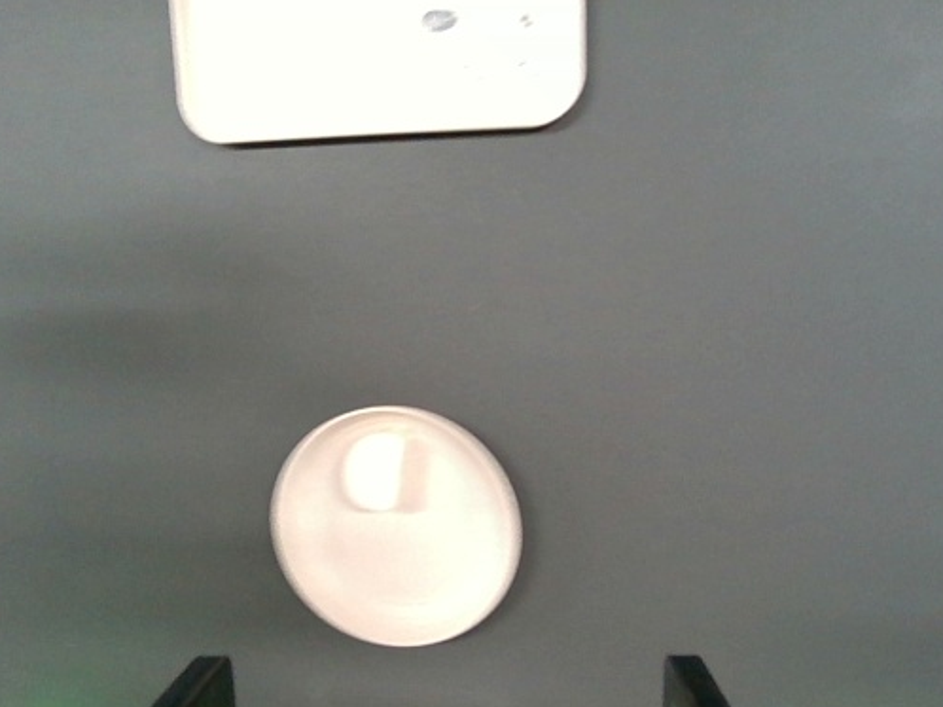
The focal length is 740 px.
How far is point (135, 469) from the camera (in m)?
0.627
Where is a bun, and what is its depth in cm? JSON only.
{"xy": [377, 471], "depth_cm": 54.9}
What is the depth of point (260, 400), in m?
0.600
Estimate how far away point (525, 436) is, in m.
0.574
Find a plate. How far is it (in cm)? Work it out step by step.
Pixel: (423, 573)
Opposite edges: (271, 526), (521, 526)
Span in pixels = 521 − 271 = 250 px
Physical span ≈ 20.1 cm
Distance from the camera = focal length × physical span ÷ span in pixels = 740 × 20.1 ÷ 250 = 59.5 cm
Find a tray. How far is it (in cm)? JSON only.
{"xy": [377, 52], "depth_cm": 53.4}
